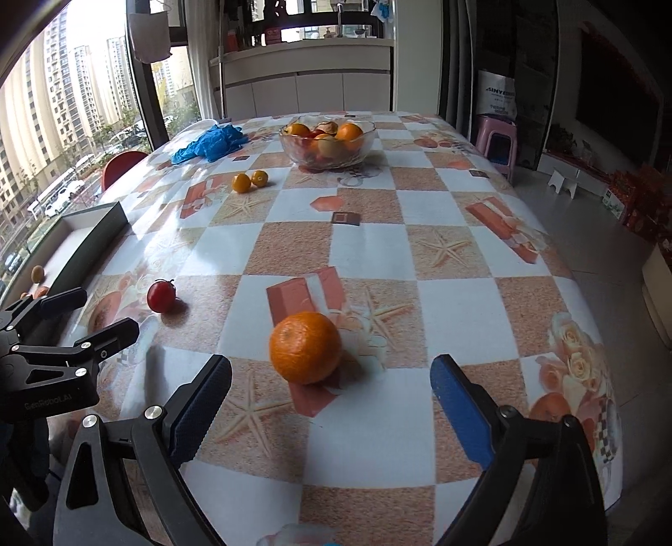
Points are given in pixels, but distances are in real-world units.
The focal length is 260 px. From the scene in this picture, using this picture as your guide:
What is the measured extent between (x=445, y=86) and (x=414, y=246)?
150.0 cm

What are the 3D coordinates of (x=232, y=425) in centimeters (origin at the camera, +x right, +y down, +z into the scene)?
(-5.1, 7.3, 11.4)

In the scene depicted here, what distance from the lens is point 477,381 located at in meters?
0.121

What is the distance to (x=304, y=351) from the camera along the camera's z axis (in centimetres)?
11.3

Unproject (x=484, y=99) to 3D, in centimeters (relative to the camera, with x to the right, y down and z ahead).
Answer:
(91.5, -111.3, 102.0)

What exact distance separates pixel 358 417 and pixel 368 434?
0.035 ft

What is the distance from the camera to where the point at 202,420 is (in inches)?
2.96

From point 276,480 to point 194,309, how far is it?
12.5cm

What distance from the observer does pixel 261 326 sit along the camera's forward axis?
0.155 meters

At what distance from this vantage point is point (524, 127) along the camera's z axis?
129.4cm

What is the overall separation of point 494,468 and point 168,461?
8.3cm

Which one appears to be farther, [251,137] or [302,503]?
[251,137]

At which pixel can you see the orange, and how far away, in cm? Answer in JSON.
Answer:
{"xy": [305, 347], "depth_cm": 11.3}

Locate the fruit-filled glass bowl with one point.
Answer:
(366, 142)

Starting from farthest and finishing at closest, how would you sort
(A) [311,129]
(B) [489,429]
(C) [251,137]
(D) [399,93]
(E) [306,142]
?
(D) [399,93] → (C) [251,137] → (A) [311,129] → (E) [306,142] → (B) [489,429]

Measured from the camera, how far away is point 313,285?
0.175 m

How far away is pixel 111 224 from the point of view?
0.234 m

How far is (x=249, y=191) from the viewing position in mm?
274

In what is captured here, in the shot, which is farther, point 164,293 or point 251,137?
point 251,137
